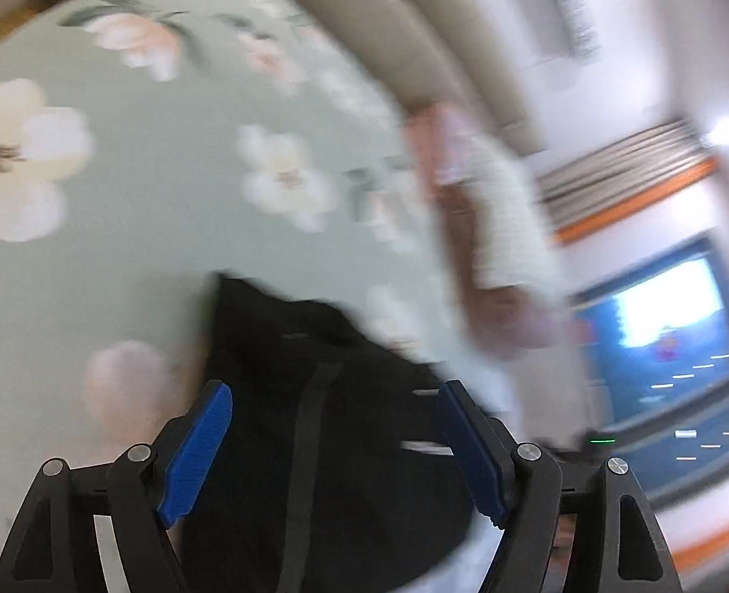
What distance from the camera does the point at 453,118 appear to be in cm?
122.1

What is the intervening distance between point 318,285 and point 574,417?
1834 mm

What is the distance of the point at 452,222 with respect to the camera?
1100 millimetres

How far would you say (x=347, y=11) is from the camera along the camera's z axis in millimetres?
910

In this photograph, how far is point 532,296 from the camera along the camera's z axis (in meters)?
0.978

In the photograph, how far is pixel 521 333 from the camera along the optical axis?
1.090 m

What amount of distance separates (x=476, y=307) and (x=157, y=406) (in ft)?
2.957

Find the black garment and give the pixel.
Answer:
[323,412]

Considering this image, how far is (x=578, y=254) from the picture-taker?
1.867m

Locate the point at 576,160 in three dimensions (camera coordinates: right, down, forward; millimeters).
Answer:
(1525, -946, 1873)

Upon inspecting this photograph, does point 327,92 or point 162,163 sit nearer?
point 162,163

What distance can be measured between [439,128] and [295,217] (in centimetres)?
104.4

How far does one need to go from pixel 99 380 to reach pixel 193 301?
0.112 metres

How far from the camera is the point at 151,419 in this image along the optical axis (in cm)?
19.2

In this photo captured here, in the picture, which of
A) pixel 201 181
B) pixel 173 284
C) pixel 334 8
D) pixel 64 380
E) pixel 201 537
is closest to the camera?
pixel 64 380

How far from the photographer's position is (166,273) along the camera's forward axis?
24.5cm

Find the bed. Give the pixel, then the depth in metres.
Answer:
(75, 250), 0.176 metres

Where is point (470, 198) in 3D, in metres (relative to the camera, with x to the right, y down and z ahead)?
(0.376, -0.341, 1.092)

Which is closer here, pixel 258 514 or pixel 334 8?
pixel 258 514
